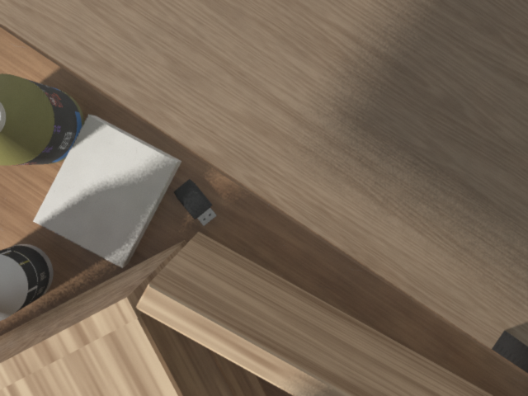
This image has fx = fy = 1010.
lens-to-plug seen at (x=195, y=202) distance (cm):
85.0
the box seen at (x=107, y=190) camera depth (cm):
82.3
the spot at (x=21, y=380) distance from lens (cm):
50.5
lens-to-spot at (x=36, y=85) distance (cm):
73.5
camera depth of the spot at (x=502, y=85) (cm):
165.3
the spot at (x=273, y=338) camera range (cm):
54.5
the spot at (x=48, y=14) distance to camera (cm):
165.2
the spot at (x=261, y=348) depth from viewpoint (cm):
50.4
